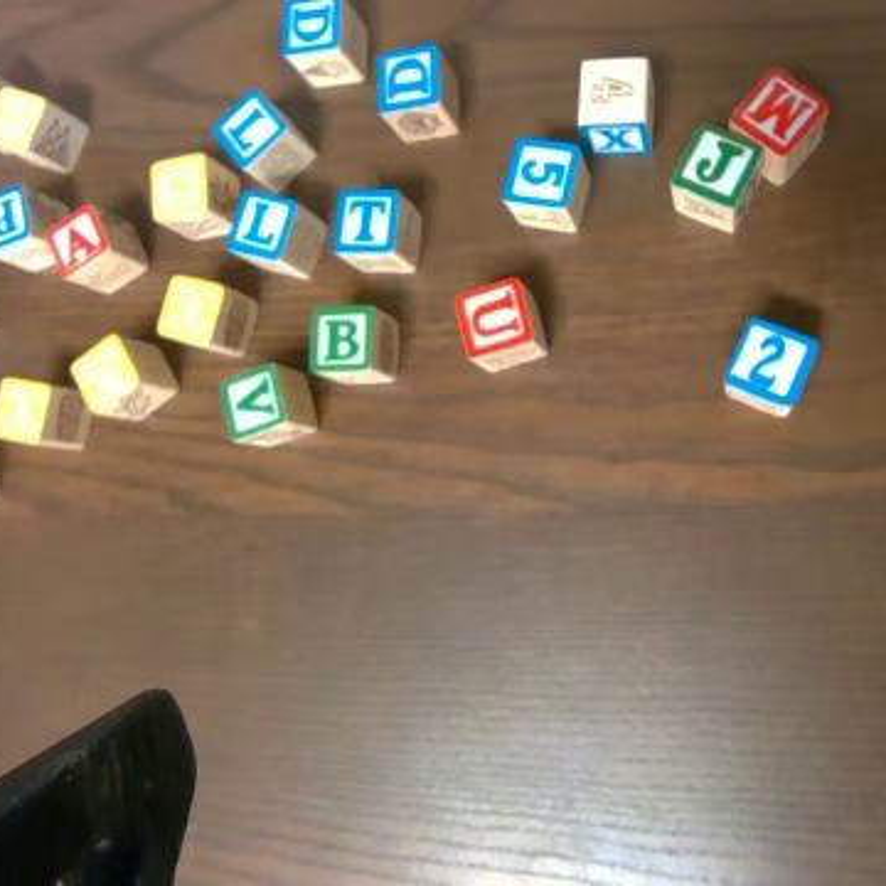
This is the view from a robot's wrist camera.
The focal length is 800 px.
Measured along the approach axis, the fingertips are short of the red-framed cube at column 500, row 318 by 0.263 m.
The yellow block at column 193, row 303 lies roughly 0.346 m from the fingertips.
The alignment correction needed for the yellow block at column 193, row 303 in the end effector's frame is 0.178 m to the left and 0.027 m down.
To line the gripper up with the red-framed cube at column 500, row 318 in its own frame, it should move 0.030 m to the left and 0.025 m down.
